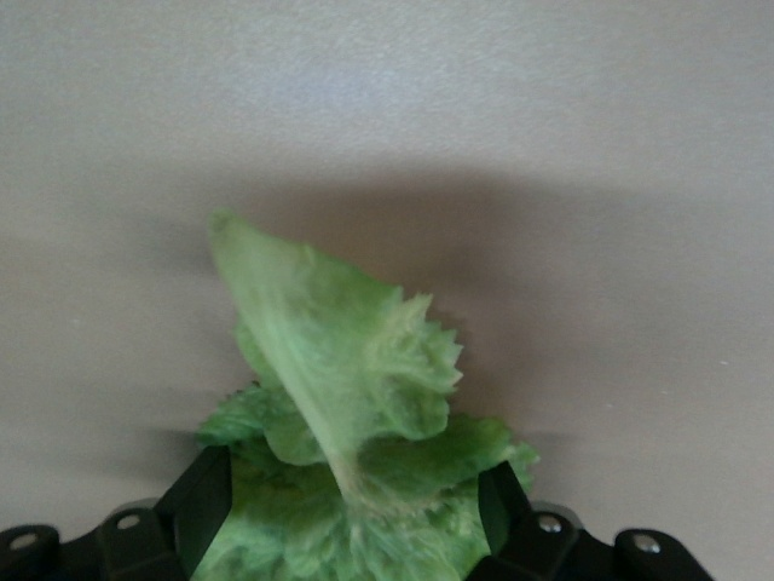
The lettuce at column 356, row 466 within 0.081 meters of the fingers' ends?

Yes.

